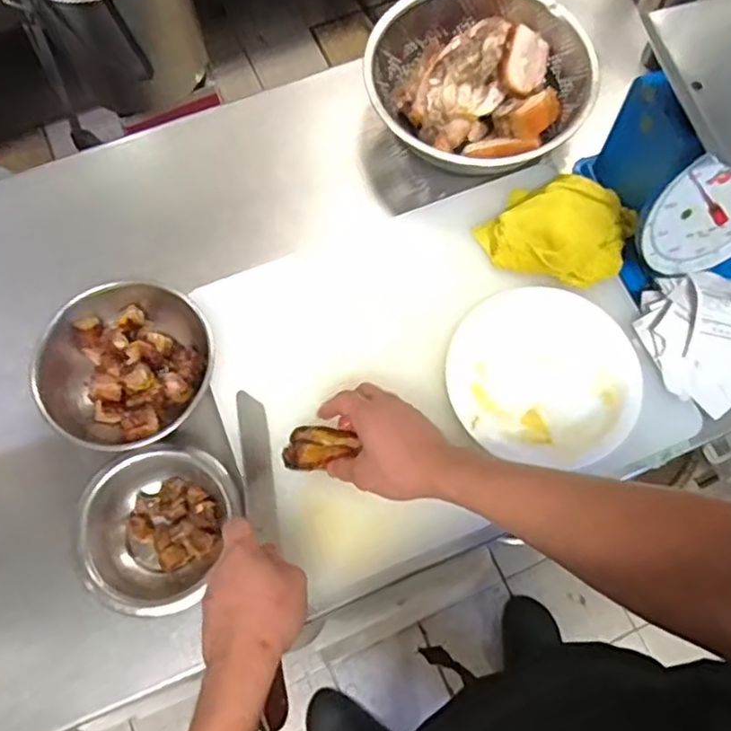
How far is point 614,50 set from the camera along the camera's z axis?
2.858 feet

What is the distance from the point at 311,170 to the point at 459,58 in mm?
215

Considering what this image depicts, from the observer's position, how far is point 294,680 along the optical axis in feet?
4.312

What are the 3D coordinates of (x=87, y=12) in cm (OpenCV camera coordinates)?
(-51.7, -65.8, 125.1)

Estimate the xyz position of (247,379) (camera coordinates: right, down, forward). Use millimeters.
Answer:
(-119, 14, 670)

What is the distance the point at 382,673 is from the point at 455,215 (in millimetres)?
995

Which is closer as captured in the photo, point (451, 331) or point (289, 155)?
point (451, 331)

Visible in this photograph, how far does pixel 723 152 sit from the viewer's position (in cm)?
52.3

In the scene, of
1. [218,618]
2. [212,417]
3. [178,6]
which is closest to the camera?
[218,618]

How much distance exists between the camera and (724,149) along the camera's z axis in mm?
523

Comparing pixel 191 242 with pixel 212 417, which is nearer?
pixel 212 417

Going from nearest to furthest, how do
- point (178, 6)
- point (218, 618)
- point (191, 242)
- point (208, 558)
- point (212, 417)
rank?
point (218, 618), point (208, 558), point (212, 417), point (191, 242), point (178, 6)

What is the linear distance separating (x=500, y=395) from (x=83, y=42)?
112.3 cm

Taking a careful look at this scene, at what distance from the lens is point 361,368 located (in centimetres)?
67.0

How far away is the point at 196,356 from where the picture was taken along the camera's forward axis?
66.9cm

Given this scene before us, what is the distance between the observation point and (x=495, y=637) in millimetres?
1344

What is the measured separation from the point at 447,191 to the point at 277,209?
20.3cm

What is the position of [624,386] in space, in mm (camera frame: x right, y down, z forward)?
(257, 21, 653)

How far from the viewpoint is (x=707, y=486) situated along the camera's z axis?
53.25 inches

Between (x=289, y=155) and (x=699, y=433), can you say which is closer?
(x=699, y=433)

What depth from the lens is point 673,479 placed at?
0.859 metres

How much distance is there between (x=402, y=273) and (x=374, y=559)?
30.2 centimetres

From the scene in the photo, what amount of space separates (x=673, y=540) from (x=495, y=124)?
1.716 feet
